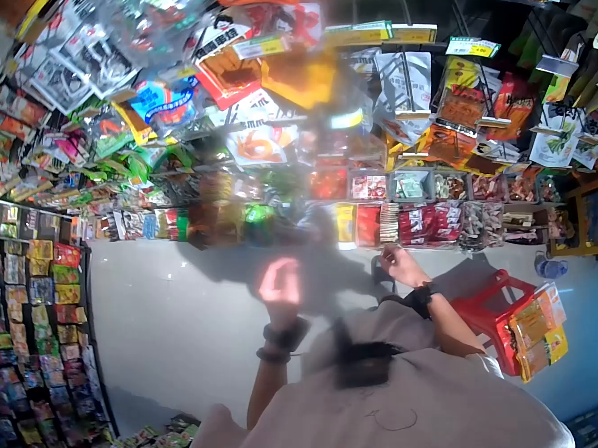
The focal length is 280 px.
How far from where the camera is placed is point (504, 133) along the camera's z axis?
66.3 centimetres

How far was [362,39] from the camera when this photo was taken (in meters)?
0.340

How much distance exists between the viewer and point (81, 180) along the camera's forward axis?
1.317 meters

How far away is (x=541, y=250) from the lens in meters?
1.114

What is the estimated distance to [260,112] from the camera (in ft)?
2.327

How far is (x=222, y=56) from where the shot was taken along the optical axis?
1.826 feet

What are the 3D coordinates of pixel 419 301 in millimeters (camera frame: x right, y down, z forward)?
(244, 161, 508)

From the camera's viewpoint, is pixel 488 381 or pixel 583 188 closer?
pixel 488 381

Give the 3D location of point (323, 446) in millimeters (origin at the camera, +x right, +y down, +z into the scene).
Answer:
(17, 225, 209)

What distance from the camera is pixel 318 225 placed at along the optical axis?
4.192 feet

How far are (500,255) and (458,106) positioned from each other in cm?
96.8

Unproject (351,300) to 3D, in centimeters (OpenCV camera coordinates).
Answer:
(24.0, 35.5, 122.3)

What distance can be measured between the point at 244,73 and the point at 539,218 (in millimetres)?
1636

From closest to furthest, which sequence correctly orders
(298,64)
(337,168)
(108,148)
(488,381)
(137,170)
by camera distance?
1. (488,381)
2. (298,64)
3. (108,148)
4. (137,170)
5. (337,168)

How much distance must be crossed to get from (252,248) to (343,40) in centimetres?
120.3

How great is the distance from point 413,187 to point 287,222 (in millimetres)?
621

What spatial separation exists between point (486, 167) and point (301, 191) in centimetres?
82.3

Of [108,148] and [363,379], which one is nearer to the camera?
[363,379]

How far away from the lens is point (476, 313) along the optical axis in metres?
1.130

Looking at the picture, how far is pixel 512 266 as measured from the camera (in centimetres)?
118.6

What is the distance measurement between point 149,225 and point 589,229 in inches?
97.80

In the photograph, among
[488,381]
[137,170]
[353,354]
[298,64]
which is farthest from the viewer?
[137,170]

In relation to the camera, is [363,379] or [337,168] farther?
[337,168]
